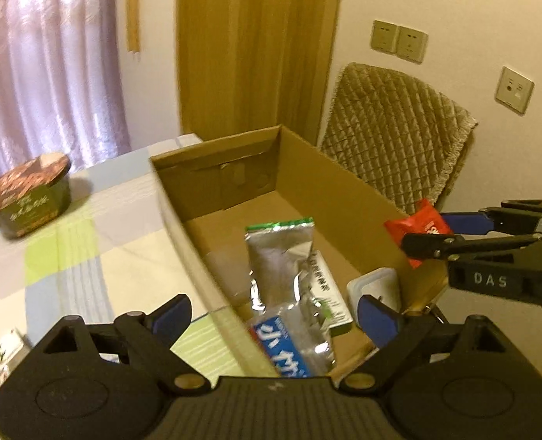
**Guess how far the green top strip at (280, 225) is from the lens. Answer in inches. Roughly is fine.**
Around 13in.

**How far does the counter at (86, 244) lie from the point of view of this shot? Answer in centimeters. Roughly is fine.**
The depth is 40cm.

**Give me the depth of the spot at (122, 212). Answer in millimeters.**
Close to 459mm.

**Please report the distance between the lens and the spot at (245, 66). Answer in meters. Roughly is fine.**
Approximately 0.67m.

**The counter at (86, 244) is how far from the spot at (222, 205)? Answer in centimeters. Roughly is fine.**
It comes to 24cm.

